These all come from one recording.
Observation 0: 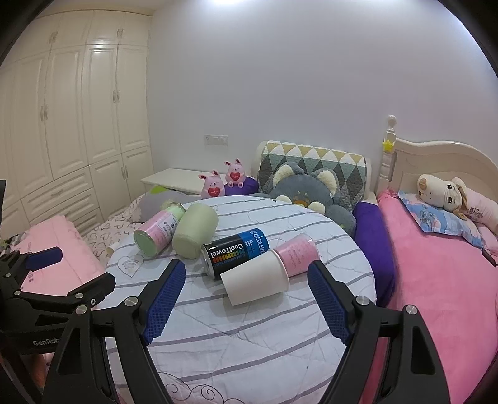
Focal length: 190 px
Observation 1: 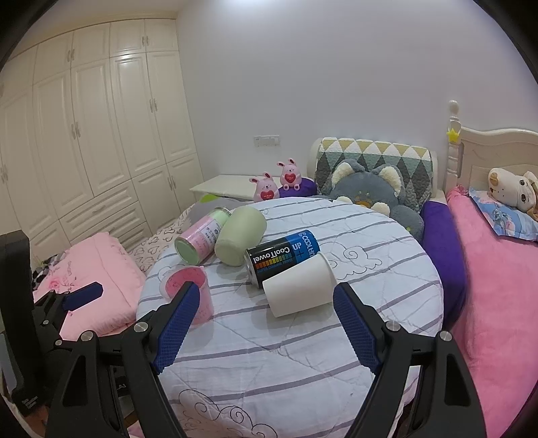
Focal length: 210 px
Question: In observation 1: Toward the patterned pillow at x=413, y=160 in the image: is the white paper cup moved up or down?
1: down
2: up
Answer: 2

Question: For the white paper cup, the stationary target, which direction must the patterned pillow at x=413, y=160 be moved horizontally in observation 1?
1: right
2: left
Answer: 2

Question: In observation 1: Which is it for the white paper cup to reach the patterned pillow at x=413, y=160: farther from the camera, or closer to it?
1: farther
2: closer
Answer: 1

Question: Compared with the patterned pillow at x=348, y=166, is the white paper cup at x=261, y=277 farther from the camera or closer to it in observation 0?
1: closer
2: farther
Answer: 1

